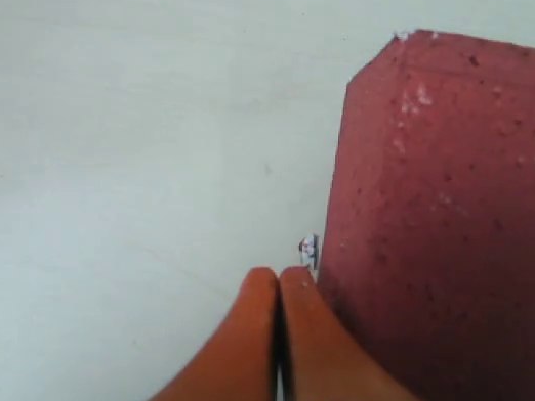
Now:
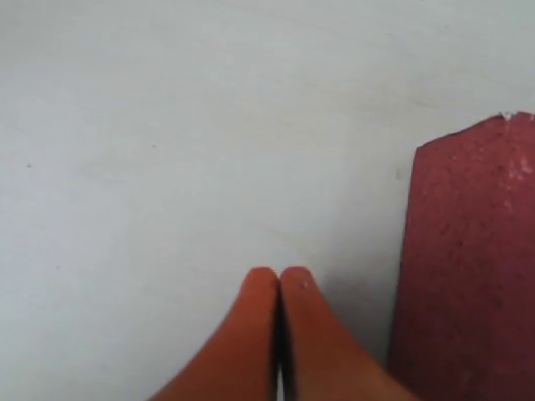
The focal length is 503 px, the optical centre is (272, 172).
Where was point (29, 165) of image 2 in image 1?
out of view
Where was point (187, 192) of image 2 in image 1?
[13, 209]
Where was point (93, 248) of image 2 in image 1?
out of view
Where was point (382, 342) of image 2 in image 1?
hidden
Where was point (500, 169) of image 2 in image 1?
moved
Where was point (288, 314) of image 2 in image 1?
on the gripper
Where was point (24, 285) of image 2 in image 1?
out of view
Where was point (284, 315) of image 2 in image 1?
on the gripper
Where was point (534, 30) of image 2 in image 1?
out of view
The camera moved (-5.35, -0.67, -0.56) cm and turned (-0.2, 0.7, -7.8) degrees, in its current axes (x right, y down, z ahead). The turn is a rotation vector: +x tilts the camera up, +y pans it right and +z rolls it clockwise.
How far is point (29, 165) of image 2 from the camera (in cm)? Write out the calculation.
Match in image 1: out of view, so can't triangulate
Estimated depth ≈ 15.0 cm
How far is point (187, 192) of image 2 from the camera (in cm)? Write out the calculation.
Match in image 1: (13, 209)
Lens distortion: small
Corrected for the turn = (13, 209) rotated by (0.2, -0.7, 7.8) degrees = (3, 171)
Parallax in x = 3 - 187 = -184 px
Pixels from centre = 3 - 272 = -269 px
Depth = (focal length × move right - pixels from centre × move ahead) / parallax = (503 × (-5.35) - (-269) × (-0.56)) / (-184) = (-2691.05 - 150.64) / (-184) = -2841.69 / (-184) = 15.4 cm
